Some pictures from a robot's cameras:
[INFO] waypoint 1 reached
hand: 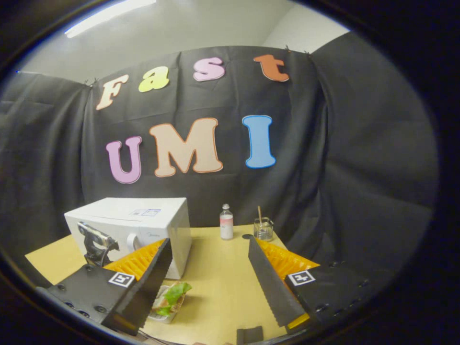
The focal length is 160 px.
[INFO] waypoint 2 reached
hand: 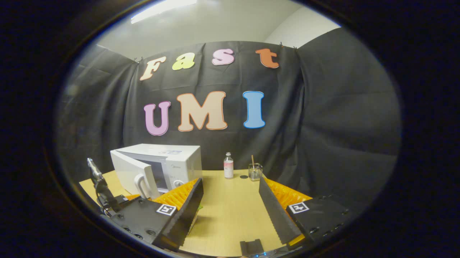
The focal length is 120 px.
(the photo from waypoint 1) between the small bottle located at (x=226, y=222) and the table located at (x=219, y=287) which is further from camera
The small bottle, by depth.
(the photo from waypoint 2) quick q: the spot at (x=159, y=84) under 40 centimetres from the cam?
no
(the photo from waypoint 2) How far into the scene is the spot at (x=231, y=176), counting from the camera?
69.8 centimetres or so.
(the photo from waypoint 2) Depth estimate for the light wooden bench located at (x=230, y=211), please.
Roughly 35.0 centimetres from the viewpoint.
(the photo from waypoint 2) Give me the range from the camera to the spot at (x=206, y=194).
49.1 centimetres or so.
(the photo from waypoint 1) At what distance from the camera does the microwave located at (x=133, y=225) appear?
Looks like 32.5 centimetres.
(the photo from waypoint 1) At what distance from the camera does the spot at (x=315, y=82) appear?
Looks like 71.5 centimetres.
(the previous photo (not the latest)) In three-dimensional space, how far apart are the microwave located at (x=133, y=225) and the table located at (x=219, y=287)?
It's about 32.9 centimetres.
